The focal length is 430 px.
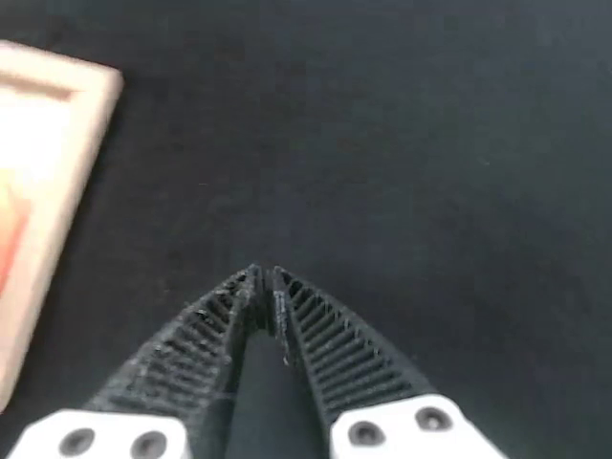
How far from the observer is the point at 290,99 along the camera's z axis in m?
0.186

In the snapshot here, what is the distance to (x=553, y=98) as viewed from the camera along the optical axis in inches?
8.24

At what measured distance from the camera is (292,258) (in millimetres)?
164

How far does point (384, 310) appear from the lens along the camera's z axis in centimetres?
16.3

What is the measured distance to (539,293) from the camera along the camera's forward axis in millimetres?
175

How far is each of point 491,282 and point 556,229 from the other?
0.135 feet

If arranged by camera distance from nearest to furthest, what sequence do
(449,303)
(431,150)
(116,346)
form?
(116,346) → (449,303) → (431,150)

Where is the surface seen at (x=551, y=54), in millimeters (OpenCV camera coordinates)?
(125, -84, 218)

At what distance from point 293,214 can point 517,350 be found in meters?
0.100

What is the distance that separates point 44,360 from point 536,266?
18.5 centimetres

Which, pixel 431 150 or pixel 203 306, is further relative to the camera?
pixel 431 150

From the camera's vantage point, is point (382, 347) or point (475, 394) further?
point (475, 394)

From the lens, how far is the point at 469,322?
0.167m

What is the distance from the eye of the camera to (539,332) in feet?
0.557

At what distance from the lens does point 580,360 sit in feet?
0.554

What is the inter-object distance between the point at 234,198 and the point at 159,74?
63 mm

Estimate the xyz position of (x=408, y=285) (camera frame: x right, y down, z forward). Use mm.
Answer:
(42, 24, 168)

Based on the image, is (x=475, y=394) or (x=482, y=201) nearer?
(x=475, y=394)

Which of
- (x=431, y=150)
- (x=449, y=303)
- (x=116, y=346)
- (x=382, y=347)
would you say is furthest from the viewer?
(x=431, y=150)

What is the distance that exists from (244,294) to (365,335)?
36 millimetres

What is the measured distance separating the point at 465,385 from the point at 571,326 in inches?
2.07

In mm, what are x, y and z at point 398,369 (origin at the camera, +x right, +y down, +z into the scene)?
(20, 31, 91)

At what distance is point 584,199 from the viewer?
0.194 m
